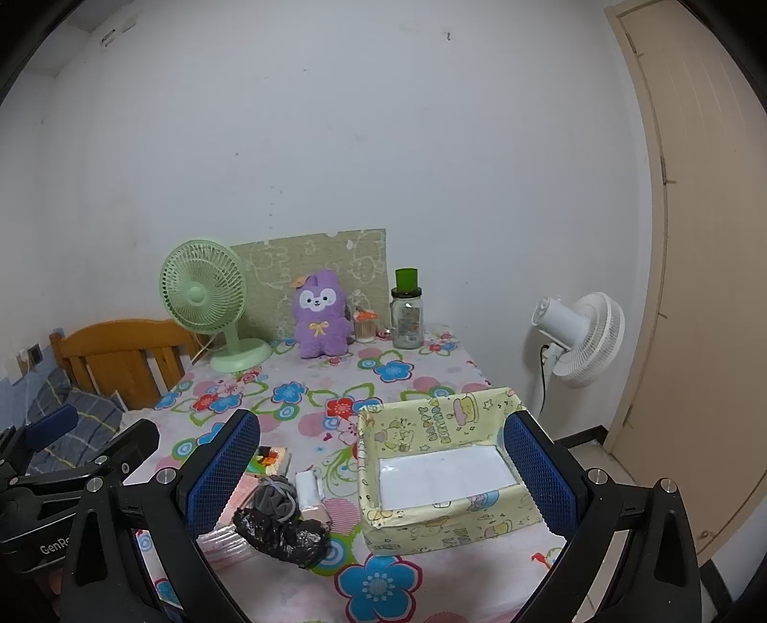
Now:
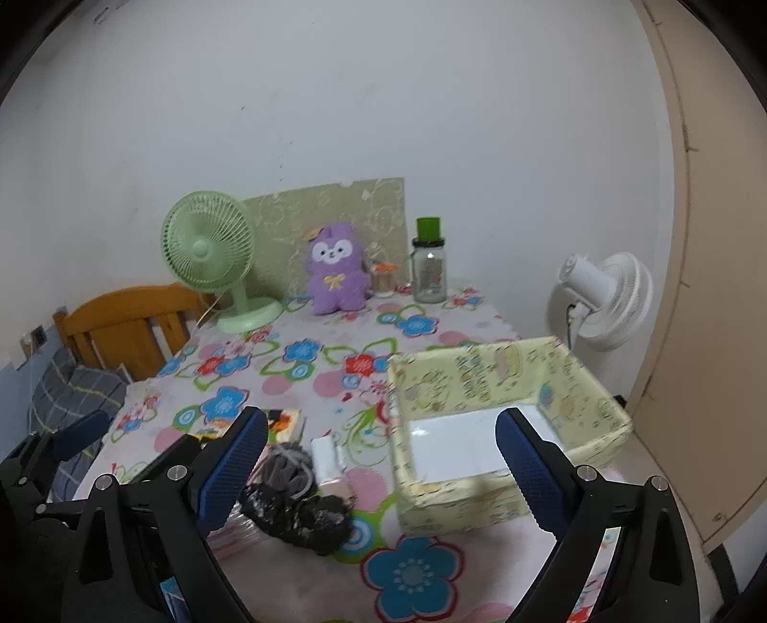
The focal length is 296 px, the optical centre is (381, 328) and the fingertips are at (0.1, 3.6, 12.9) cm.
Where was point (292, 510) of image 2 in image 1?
[278, 531]
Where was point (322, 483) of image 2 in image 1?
[304, 509]
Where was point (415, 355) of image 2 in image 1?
[382, 405]
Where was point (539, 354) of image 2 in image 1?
[494, 403]
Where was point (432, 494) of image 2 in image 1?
[386, 518]
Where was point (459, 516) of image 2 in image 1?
[413, 538]
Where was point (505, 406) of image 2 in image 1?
[465, 447]
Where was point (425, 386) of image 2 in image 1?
[392, 431]
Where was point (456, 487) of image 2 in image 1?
[405, 514]
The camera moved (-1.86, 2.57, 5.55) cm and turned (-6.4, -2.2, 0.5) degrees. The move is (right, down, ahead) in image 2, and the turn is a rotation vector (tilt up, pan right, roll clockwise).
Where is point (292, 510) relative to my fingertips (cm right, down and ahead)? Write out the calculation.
Same point in image 1: (278, 531)
Lens distortion: too large to triangulate
Depth by eye ≈ 21.7 cm
Right of the camera ≈ -7.8 cm
Down from the camera ≈ 16.1 cm
Offset = (right, down, depth) - fingertips = (-7.8, 16.1, 21.7) - (0.1, 3.6, 12.9) = (-7.9, 12.5, 8.8) cm
Between the fingers? no
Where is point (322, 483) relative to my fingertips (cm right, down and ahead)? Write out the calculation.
Same point in image 1: (304, 509)
Lens distortion: too large to triangulate
Depth by eye ≈ 25.8 cm
Right of the camera ≈ -5.8 cm
Down from the camera ≈ 15.1 cm
Offset = (right, down, depth) - fingertips = (-5.8, 15.1, 25.8) - (0.1, 3.6, 12.9) = (-5.9, 11.5, 12.9) cm
Between the fingers? no
